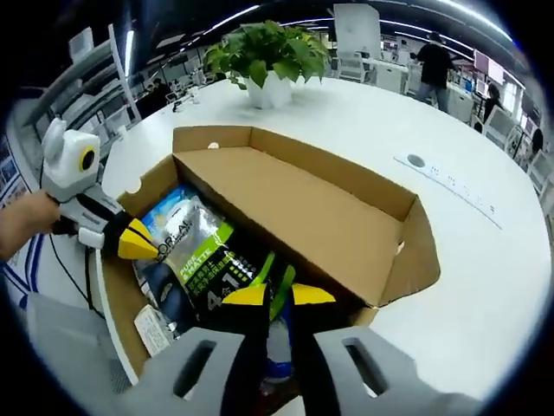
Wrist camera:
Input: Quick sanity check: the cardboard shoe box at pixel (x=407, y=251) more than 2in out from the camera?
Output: Yes
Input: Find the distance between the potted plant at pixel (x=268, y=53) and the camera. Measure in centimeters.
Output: Around 35.6cm
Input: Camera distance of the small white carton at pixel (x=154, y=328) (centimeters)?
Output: Around 9.9cm
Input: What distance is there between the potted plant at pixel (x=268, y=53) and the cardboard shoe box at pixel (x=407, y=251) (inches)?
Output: Around 20.2in
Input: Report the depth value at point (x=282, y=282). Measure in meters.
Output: Around 0.118m
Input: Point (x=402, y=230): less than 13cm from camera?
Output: No
